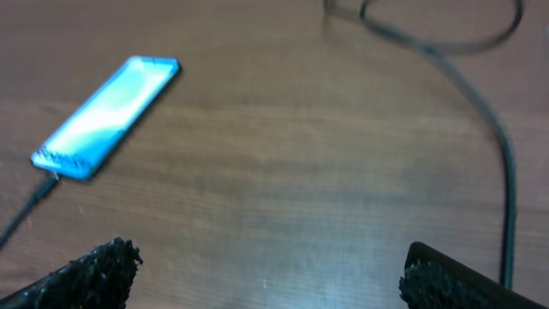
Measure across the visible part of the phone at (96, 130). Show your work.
True span ≈ 16.1 cm
Edge pixels: (55, 172), (169, 57)
Span in pixels = √((169 − 55)² + (172 − 57)²) = 162 px
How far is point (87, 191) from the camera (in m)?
0.23
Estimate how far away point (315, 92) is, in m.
0.25
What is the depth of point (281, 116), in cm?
24.2
